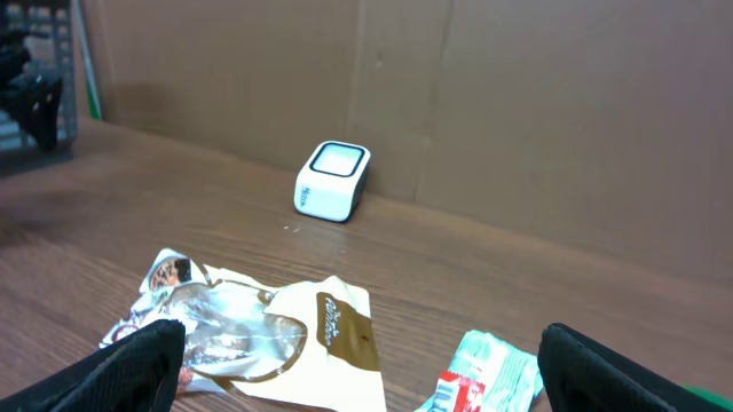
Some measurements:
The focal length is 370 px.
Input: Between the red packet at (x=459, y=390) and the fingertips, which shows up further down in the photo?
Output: the red packet at (x=459, y=390)
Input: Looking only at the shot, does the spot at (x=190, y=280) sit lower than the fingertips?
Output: no
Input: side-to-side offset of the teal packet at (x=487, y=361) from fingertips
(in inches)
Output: right 4.0 in
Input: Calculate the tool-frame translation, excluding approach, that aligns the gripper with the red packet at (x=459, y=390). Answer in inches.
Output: right 2.8 in, down 6.8 in
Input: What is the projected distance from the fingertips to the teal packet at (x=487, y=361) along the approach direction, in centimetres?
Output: 15.5 cm
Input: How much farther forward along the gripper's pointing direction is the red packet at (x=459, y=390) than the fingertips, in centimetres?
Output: 12.4 cm
